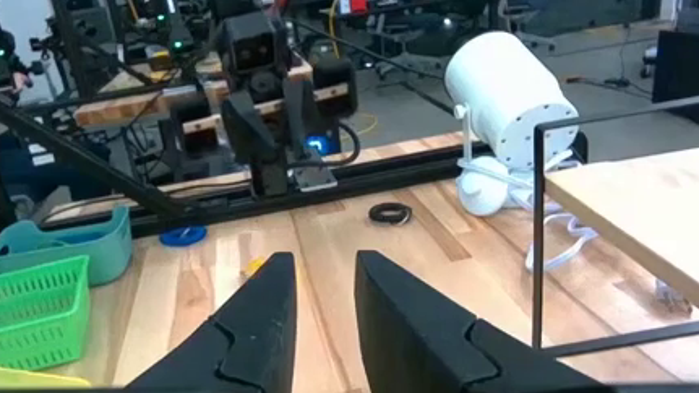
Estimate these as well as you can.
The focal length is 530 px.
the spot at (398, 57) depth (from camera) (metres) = 4.231
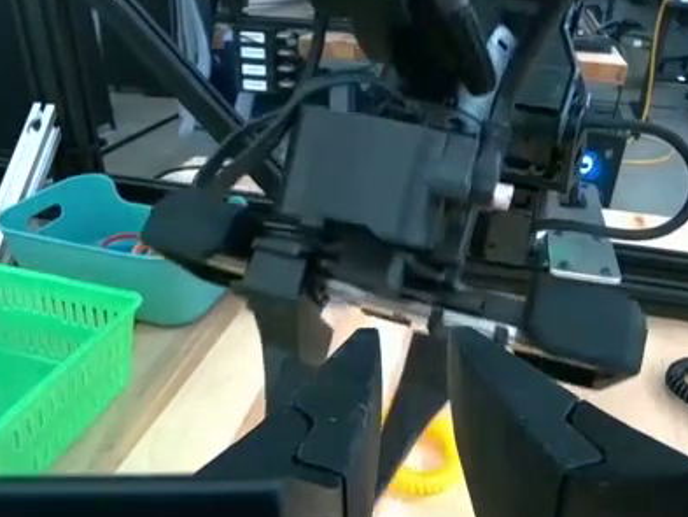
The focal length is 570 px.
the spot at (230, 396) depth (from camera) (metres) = 0.328
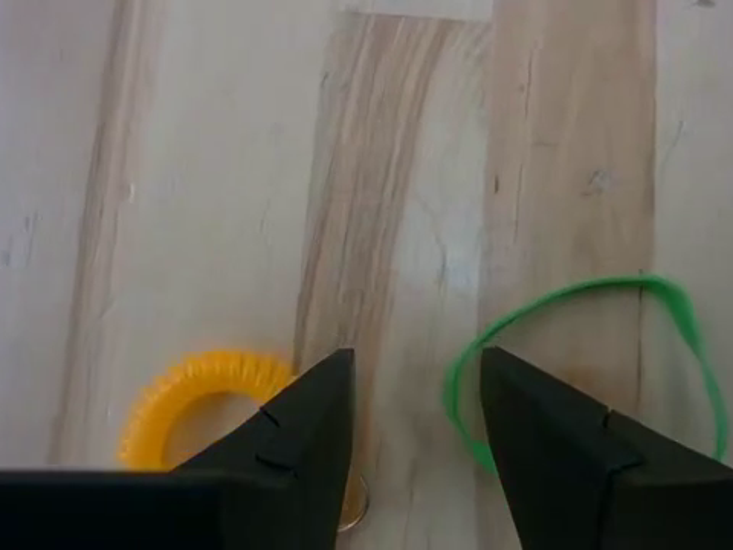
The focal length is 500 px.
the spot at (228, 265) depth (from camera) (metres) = 0.123
